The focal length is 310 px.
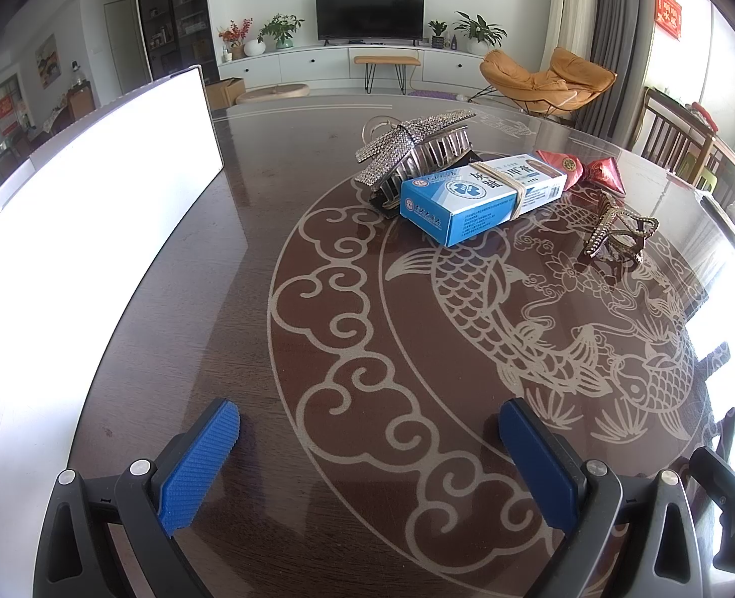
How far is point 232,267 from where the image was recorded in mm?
163

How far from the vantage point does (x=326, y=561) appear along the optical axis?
0.08 meters

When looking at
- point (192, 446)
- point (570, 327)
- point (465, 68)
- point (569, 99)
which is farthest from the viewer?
point (465, 68)

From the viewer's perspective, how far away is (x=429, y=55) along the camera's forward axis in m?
1.90

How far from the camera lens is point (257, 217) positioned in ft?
0.63

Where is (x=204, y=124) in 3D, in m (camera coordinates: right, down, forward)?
(-0.132, -0.143, 0.198)

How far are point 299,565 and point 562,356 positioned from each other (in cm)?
14.5

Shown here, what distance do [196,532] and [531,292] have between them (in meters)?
0.19

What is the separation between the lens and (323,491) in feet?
0.31

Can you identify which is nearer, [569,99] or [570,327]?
[570,327]

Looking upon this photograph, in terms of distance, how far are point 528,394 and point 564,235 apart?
130 mm

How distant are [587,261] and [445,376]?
5.40 inches

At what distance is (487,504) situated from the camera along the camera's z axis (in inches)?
3.51

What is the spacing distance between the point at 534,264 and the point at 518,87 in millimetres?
1836

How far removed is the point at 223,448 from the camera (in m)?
0.09

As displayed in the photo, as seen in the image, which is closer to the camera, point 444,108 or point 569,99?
point 444,108

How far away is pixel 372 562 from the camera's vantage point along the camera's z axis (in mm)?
78

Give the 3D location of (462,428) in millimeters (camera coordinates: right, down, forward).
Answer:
(37, 50, 109)

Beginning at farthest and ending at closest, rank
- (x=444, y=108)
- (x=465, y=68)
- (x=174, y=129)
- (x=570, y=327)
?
(x=465, y=68) > (x=444, y=108) > (x=174, y=129) > (x=570, y=327)

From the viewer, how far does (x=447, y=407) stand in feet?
0.38

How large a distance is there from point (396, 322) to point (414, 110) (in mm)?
316

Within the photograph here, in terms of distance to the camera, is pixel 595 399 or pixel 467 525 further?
pixel 595 399

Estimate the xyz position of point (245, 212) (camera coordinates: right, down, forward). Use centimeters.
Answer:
(-8.4, -6.0, 19.6)
